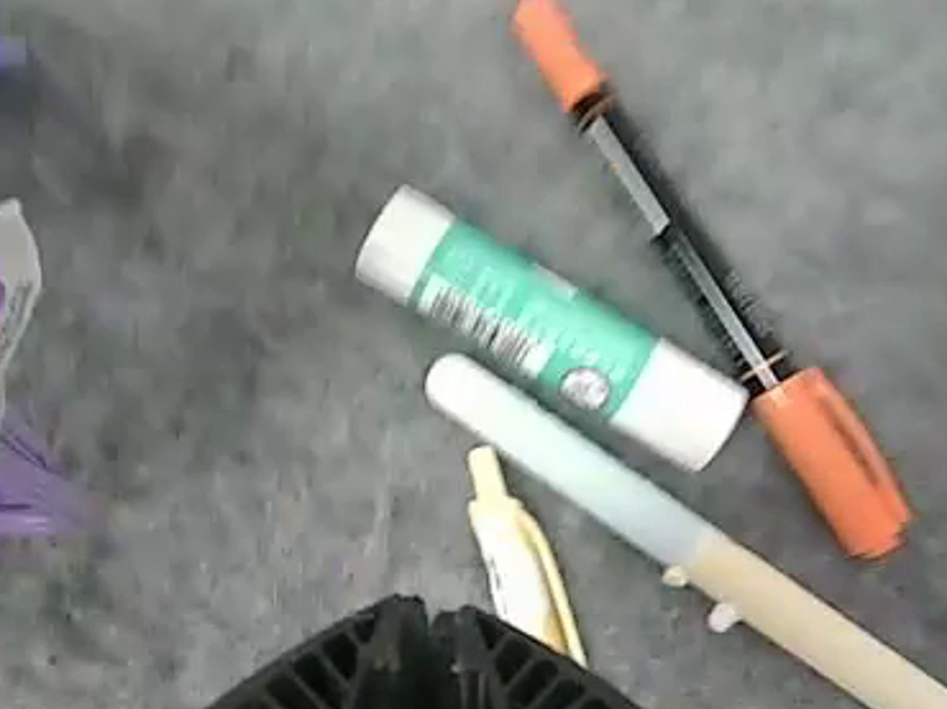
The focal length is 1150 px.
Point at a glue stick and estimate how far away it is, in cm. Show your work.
Position in the image: (549, 331)
Edges: (374, 226), (728, 438)
Size in pixels = √((728 − 374)² + (438 − 226)²) = 413 px
Actual size ≈ 8.2 cm
Depth = focal length × actual size / size in pixels = 1150 × 8.2 / 413 = 22.8 cm
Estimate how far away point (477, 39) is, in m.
0.255
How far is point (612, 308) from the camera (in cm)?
23.1
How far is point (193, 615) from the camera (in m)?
0.223
